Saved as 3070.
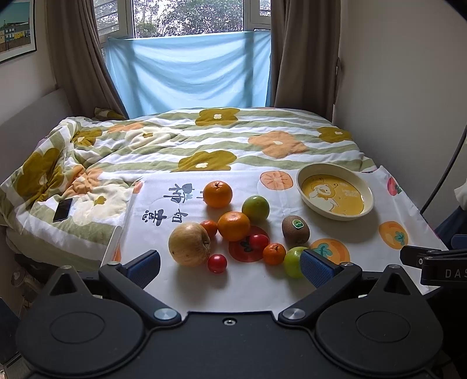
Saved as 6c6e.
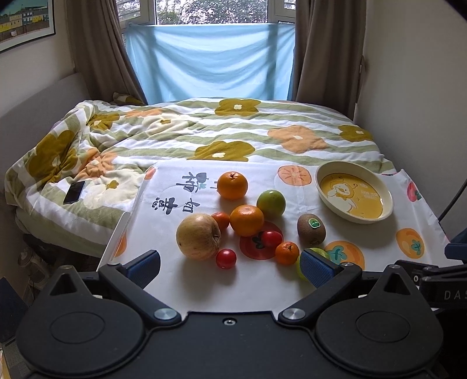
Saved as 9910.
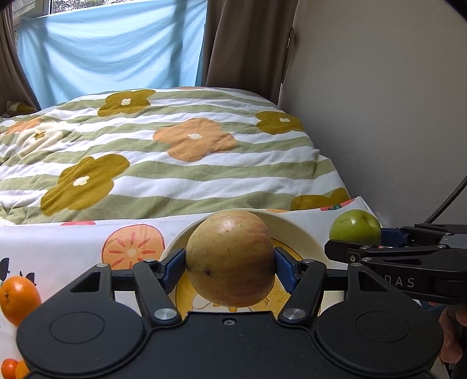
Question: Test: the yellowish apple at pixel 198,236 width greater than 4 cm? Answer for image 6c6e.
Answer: Yes

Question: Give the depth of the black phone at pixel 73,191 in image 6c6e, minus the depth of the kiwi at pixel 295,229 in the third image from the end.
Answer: 37.1 cm

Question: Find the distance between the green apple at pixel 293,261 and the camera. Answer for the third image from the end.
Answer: ~31.7 cm

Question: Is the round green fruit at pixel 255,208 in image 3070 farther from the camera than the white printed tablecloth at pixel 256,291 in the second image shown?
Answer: Yes

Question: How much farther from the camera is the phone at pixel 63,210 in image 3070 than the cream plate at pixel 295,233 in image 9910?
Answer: 45.2 cm

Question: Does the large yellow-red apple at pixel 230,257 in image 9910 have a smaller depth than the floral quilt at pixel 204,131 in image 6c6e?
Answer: Yes

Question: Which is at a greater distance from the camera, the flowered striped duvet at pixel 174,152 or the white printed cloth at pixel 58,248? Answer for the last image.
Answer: The flowered striped duvet

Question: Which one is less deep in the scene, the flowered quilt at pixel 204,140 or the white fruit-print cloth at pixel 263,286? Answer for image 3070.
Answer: The white fruit-print cloth

